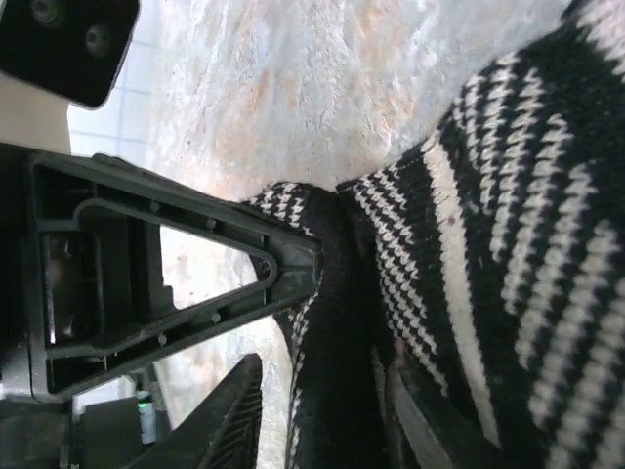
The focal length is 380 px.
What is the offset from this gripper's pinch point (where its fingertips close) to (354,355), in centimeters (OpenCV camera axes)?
(0.8, -0.5, 0.0)

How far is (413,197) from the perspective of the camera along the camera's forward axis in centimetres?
8.9

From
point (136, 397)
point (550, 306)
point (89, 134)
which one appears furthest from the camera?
point (89, 134)

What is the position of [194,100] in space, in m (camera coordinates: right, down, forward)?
(-0.094, -0.104, 0.294)

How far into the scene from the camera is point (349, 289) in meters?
0.10

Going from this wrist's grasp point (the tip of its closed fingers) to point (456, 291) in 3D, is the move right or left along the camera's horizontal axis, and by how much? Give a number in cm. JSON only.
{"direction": "right", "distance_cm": 2.6}

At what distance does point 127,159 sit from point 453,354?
59.9 cm

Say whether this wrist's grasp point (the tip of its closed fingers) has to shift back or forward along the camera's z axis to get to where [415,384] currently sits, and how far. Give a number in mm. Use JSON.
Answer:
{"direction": "back", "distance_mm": 21}

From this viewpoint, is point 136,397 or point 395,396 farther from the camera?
point 136,397

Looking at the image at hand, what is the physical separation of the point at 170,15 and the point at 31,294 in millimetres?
396

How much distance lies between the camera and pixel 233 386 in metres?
0.07

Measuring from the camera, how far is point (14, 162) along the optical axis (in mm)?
92

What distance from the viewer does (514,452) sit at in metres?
0.06

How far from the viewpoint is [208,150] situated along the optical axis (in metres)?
0.26

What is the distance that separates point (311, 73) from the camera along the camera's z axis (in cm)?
14.5

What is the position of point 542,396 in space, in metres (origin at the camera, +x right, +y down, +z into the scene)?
(0.037, 0.026, 0.061)

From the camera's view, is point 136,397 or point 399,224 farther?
point 136,397

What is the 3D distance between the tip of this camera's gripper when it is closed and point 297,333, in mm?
12

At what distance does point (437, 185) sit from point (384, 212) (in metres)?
0.02

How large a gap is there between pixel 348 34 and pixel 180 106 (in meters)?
0.26

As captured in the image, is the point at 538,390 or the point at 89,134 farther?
the point at 89,134

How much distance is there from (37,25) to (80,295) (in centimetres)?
7.4

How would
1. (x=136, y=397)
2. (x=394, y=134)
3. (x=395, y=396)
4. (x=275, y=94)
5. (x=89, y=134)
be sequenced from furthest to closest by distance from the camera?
(x=89, y=134) > (x=136, y=397) > (x=275, y=94) > (x=394, y=134) > (x=395, y=396)

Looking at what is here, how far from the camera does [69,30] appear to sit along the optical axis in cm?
11.1

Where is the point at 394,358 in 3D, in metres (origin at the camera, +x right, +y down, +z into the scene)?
(0.019, 0.030, 0.092)

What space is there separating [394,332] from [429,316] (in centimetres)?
1.3

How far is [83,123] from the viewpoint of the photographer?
531 mm
